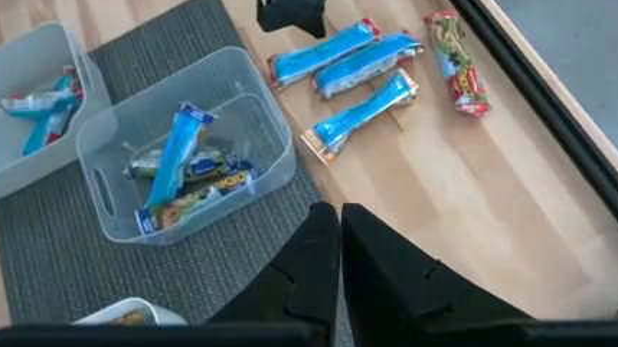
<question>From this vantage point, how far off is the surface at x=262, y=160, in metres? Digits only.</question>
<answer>0.507</answer>
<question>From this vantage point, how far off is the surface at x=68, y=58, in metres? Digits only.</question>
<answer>0.566</answer>
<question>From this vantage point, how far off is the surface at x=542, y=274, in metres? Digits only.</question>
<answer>0.437</answer>
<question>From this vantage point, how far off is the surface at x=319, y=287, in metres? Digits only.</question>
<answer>0.068</answer>
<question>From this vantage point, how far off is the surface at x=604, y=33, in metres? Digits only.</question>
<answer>1.398</answer>
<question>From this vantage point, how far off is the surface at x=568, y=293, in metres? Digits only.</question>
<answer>0.429</answer>
